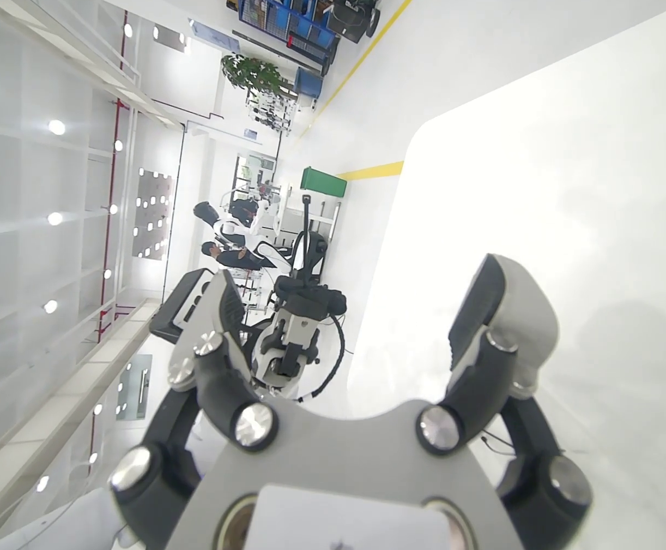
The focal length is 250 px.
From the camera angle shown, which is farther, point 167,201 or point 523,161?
point 167,201

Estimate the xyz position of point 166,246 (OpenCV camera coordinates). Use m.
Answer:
(-3.872, -0.700, 5.935)

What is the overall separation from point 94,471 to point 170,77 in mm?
7967

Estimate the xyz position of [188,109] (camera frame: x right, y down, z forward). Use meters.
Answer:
(-3.116, -3.615, 5.209)

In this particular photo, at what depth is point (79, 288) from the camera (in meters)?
4.88

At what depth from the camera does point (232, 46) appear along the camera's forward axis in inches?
149.17

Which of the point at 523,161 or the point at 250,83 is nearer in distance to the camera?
the point at 523,161

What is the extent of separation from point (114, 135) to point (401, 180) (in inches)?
277.90

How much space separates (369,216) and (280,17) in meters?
3.75

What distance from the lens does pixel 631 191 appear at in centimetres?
16.1

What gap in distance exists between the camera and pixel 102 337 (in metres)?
5.48

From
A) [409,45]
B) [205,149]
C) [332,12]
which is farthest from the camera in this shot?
[205,149]

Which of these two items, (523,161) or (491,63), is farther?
(491,63)

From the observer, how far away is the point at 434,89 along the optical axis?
1.44m

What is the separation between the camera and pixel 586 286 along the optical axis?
18.4 cm

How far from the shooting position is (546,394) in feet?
0.67

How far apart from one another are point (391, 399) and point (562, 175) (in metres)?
0.37

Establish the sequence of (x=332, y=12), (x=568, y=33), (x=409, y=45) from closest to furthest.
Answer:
(x=568, y=33)
(x=409, y=45)
(x=332, y=12)

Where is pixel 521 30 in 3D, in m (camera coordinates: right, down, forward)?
(0.840, -1.089, 0.930)

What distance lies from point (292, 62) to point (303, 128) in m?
1.19

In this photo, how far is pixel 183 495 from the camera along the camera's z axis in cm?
6.2

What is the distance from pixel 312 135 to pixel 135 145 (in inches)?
154.99

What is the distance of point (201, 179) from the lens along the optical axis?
224.07 inches
